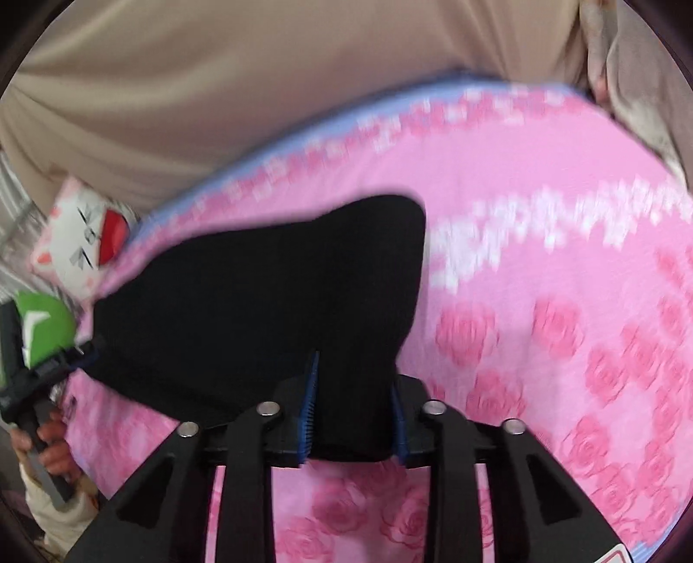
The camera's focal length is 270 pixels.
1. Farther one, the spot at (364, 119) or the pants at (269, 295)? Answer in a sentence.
Of the spot at (364, 119) and the pants at (269, 295), the more distant from the viewpoint is the spot at (364, 119).
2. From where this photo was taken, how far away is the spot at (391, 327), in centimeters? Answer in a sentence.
From the lens, the spot at (391, 327) is about 13.7cm away.
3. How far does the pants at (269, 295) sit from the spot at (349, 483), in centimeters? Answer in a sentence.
As the crow flies, the spot at (349, 483) to the pants at (269, 295) is 14.1cm.
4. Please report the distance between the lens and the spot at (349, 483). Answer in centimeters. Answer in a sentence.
The range from the camera to the spot at (349, 483) is 11.1cm.
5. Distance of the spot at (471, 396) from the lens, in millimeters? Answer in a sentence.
The range from the camera to the spot at (471, 396) is 114mm.
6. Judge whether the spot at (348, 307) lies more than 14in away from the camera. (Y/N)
N
